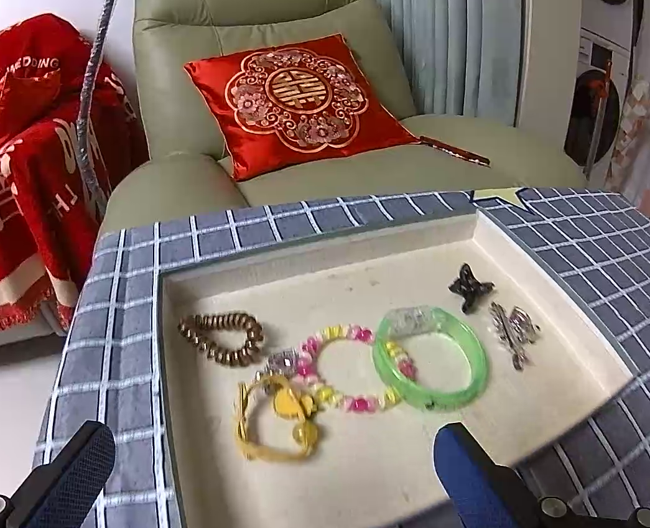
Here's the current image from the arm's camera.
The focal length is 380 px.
**How far into the scene is the spot at pixel (x=244, y=305), counting from the camera? Report lengths in centimetres. Tell me briefly.**
The z-distance from the camera to the spot at pixel (x=244, y=305) is 28.5 centimetres.

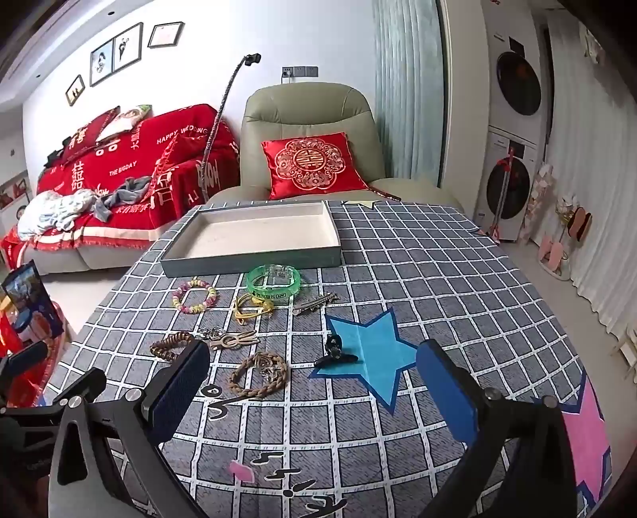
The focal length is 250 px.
**How far into the scene is the spot at pixel (x=513, y=203), counting from the camera? Report lengths in centimetres. Tell me briefly.**
The z-distance from the camera to the spot at pixel (x=513, y=203) is 132.1 centimetres.

